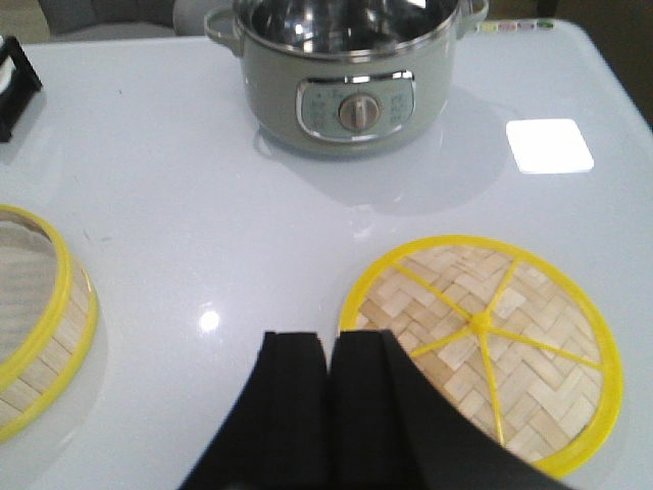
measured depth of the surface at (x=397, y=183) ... 555 mm
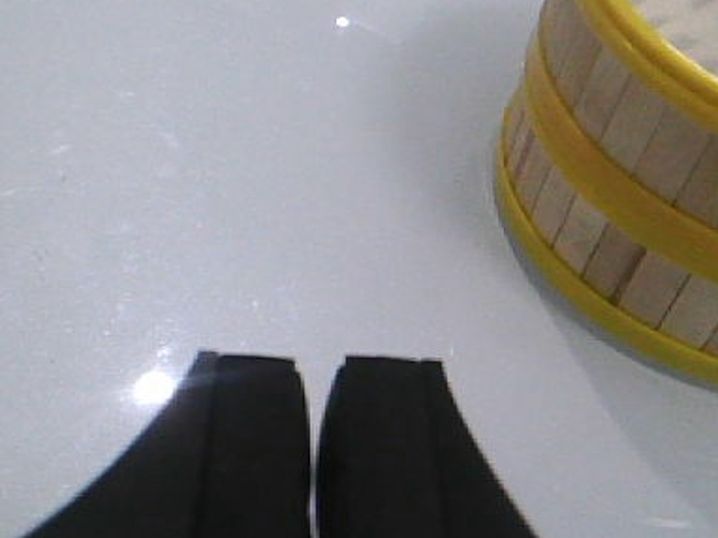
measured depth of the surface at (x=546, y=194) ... 391 mm
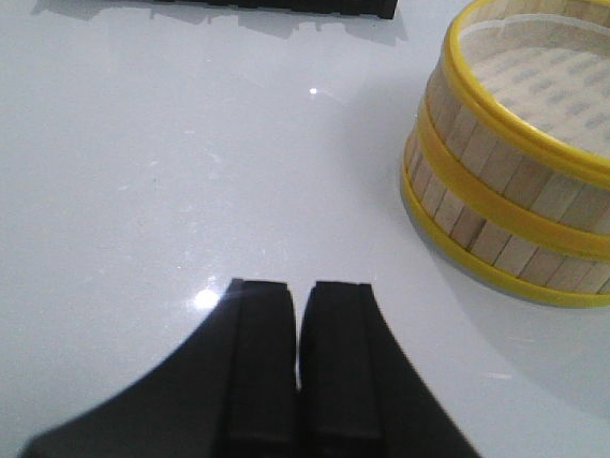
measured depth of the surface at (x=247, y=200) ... 411 mm
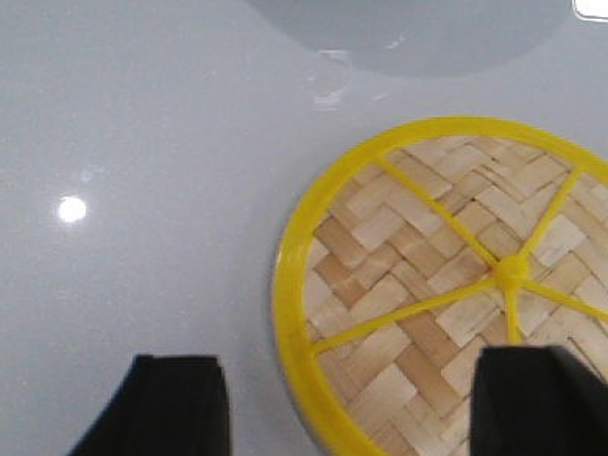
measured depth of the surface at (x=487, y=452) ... 102 mm
